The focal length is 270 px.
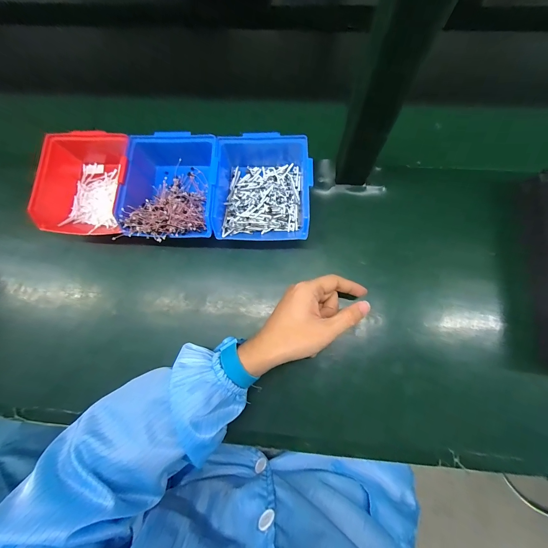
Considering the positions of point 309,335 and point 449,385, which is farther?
point 449,385

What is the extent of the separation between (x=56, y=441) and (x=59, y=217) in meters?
0.288

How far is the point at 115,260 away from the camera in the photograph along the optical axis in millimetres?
397

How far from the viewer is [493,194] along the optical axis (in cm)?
36.2

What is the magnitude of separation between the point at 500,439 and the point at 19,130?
3.651 feet

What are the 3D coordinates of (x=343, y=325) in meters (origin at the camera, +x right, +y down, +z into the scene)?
(0.074, 0.054, 0.289)

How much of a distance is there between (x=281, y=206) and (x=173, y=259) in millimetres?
173

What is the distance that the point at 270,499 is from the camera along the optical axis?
0.317 m

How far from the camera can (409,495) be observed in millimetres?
477

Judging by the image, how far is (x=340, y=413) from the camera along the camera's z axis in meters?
0.330

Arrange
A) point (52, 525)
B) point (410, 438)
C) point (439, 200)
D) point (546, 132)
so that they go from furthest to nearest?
point (546, 132)
point (439, 200)
point (410, 438)
point (52, 525)

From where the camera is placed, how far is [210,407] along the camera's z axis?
27.7 cm

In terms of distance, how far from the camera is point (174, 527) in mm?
287

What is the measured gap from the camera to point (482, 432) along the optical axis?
322 mm

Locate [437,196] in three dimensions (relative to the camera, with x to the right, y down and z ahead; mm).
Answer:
(232, -111, 381)

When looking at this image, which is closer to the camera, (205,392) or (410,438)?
(205,392)

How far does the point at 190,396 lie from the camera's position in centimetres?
27.2

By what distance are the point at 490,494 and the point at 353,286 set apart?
1107mm

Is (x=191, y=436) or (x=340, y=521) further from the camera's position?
(x=340, y=521)

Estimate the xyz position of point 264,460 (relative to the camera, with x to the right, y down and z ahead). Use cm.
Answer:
(-1.3, 25.7, 38.3)

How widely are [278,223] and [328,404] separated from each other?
0.242m

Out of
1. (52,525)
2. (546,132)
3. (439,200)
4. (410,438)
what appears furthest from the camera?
(546,132)

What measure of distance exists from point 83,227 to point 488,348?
0.560 metres
